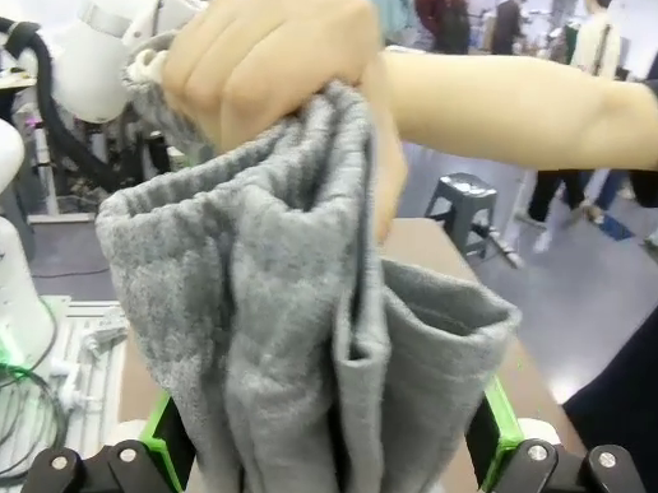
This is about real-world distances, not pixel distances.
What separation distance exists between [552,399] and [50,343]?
84.0cm

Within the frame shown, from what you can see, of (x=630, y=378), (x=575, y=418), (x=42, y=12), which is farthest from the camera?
(x=42, y=12)

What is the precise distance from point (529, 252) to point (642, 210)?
5.927 feet

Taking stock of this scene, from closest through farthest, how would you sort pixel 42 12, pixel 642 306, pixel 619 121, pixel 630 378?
pixel 619 121 → pixel 630 378 → pixel 42 12 → pixel 642 306

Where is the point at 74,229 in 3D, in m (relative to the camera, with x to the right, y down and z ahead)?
(-1.387, -0.086, 2.266)

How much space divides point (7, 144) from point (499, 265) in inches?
93.98

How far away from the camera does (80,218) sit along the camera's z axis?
92.73 inches

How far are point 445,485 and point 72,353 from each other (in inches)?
25.55

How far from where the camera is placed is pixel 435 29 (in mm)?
3498

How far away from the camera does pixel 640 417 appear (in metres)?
0.451

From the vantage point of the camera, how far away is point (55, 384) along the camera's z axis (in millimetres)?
661

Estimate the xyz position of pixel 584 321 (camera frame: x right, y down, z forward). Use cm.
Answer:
(131.2, 39.1, 211.1)

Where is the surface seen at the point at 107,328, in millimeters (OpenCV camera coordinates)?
(-401, 149, 768)

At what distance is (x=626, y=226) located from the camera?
10.185ft

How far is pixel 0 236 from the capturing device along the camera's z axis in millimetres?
579

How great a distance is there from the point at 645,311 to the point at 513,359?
221.5cm

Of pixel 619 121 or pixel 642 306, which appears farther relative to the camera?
pixel 642 306

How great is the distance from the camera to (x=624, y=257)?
2.701m

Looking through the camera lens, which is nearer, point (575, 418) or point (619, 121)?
point (619, 121)

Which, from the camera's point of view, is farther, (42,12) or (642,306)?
(642,306)

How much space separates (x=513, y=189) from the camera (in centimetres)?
337.5

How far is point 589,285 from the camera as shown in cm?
237.7

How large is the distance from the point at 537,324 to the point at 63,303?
6.559 ft
